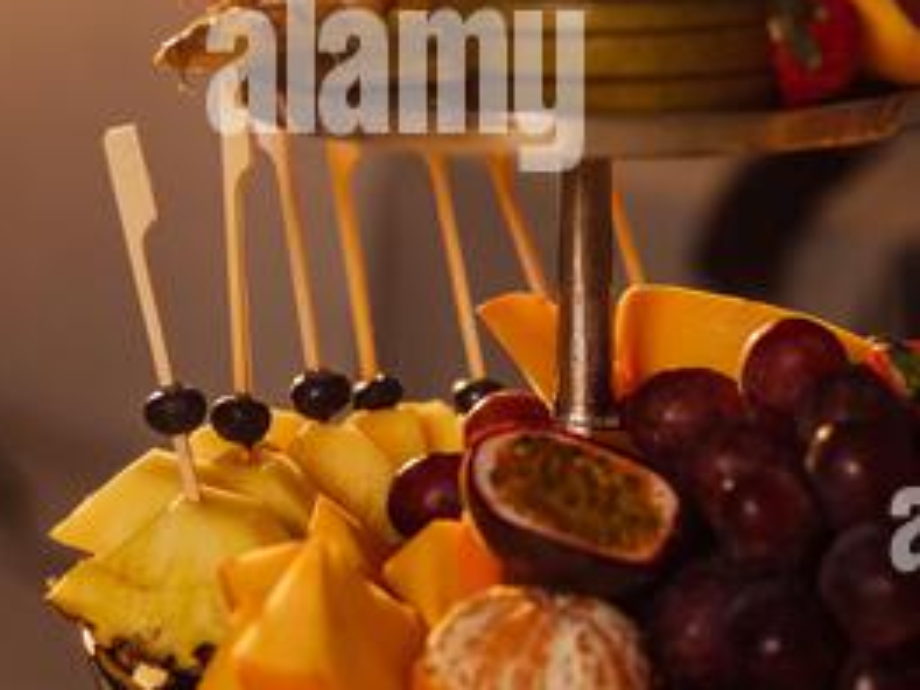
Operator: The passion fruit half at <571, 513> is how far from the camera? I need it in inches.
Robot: 42.7 inches
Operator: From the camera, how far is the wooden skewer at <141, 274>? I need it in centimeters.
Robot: 114.9 centimeters
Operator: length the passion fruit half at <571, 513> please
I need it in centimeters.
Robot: 5.4 centimeters
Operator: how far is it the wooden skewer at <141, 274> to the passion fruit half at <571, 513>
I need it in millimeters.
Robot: 139 millimeters
